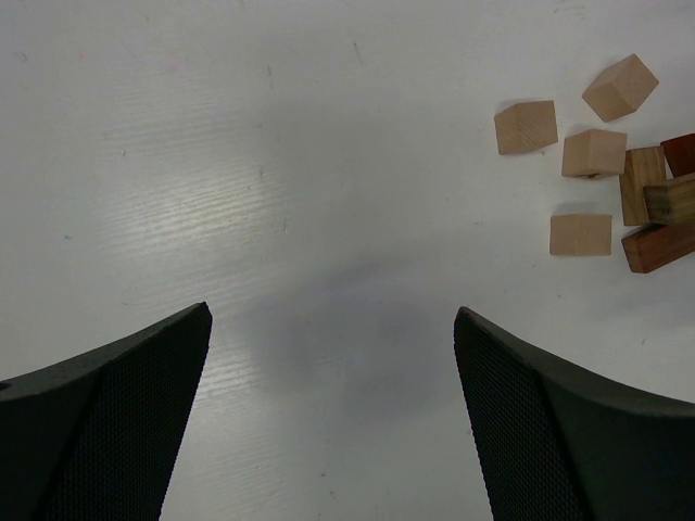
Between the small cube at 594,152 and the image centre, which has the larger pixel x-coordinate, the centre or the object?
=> the object
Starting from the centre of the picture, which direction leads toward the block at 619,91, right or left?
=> right
